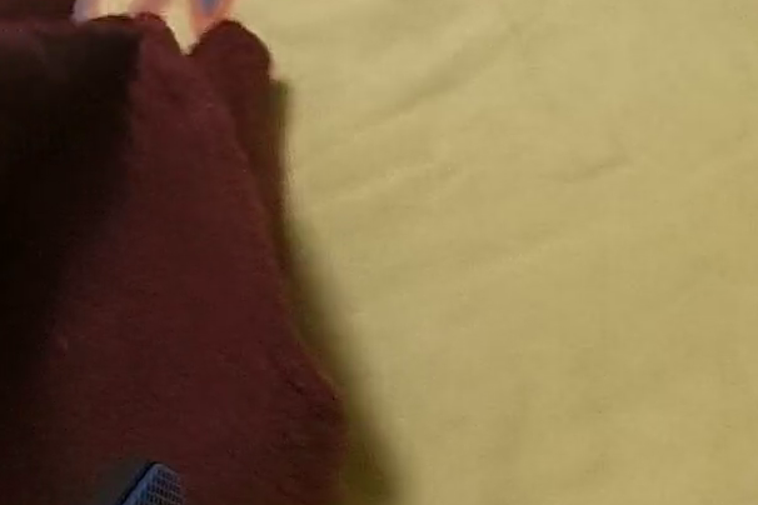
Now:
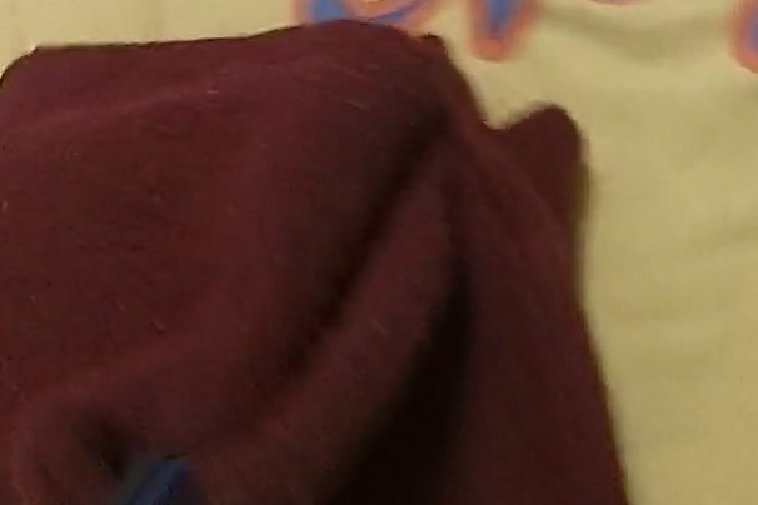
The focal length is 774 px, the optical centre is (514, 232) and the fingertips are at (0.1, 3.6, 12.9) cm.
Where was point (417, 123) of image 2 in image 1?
[97, 53]
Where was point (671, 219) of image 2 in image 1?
[357, 99]
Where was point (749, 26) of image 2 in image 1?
out of view
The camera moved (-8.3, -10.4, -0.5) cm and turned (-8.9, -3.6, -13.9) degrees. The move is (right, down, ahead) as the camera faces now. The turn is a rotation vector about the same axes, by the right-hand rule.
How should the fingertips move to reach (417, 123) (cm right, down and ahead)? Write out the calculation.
Match in image 1: (97, 53)
Lens distortion: too large to triangulate
Depth ≈ 25.6 cm
Right of the camera = (x - centre x) * depth / focal length = (417 - 514) * 25.6 / 774 = -3.2 cm
Down from the camera = (y - centre y) * depth / focal length = (123 - 232) * 25.6 / 774 = -3.6 cm
Offset = (right, down, depth) - fingertips = (-3.2, -3.6, 25.6) - (0.1, 3.6, 12.9) = (-3.3, -7.2, 12.7) cm
Would closing now pinch that exact spot? no
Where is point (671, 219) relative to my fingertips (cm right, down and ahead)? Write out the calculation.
Match in image 1: (357, 99)
Lens distortion: small
Corrected for the turn = (357, 99) rotated by (8.9, 3.6, 13.9) degrees = (453, -56)
Parallax in y = -56 - 219 = -275 px
Pixels from centre = -56 - 232 = -288 px
Depth = (focal length * move down - pixels from centre * move ahead) / parallax = (774 * (-10.4) - (-288) * (-0.5)) / (-275) = (-8049.6 - 144) / (-275) = -8193.6 / (-275) = 29.8 cm
Right of the camera = (x - centre x) * depth / focal length = (671 - 514) * 29.8 / 774 = 6.0 cm
Down from the camera = (y - centre y) * depth / focal length = (219 - 232) * 29.8 / 774 = -0.5 cm
Offset = (right, down, depth) - fingertips = (6.0, -0.5, 29.8) - (0.1, 3.6, 12.9) = (5.9, -4.1, 16.9) cm
Would closing now pinch that exact spot? no
